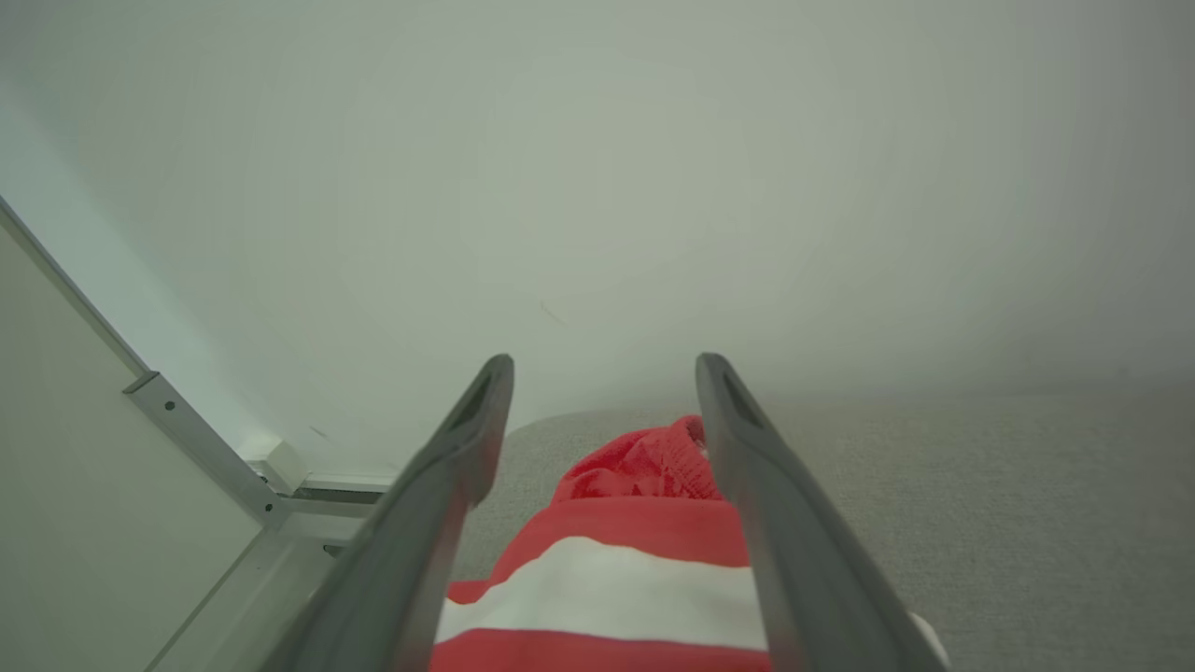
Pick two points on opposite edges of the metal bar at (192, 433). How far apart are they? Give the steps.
Physical span ≈ 31.2 cm
Edge pixels: (138, 379), (281, 522)
Apparent span = √((281 − 138)² + (522 − 379)²) = 202 px
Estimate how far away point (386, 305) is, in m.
0.535
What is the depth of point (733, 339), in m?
0.462
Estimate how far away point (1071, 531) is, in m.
0.218
